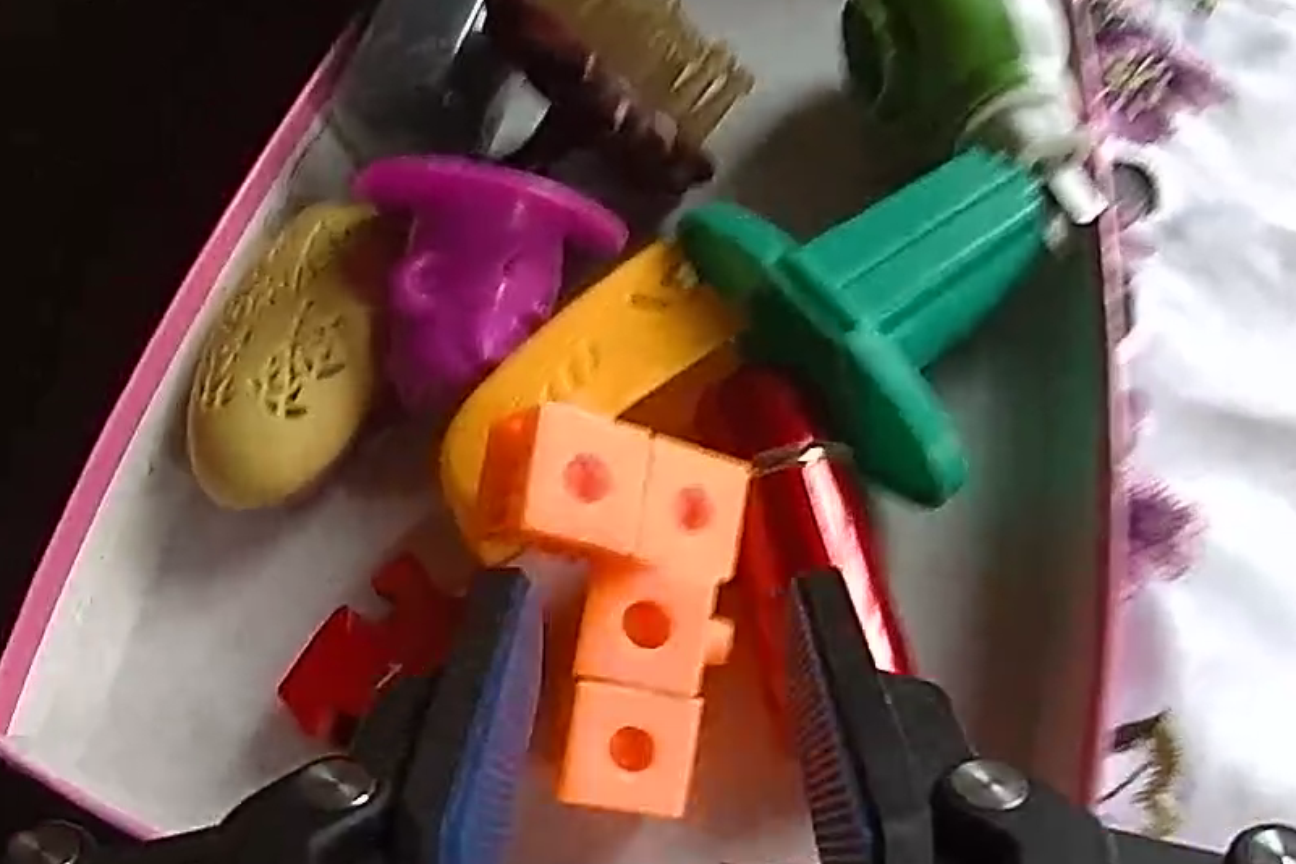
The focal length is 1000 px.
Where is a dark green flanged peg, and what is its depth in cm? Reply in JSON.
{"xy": [859, 314], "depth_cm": 16.9}
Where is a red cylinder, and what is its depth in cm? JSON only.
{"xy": [813, 542], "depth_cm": 16.2}
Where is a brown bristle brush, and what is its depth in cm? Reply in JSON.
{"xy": [633, 63], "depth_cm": 20.2}
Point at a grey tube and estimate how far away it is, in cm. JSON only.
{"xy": [431, 33], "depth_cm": 22.8}
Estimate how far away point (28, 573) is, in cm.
20.5
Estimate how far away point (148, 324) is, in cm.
24.8
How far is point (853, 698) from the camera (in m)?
0.09
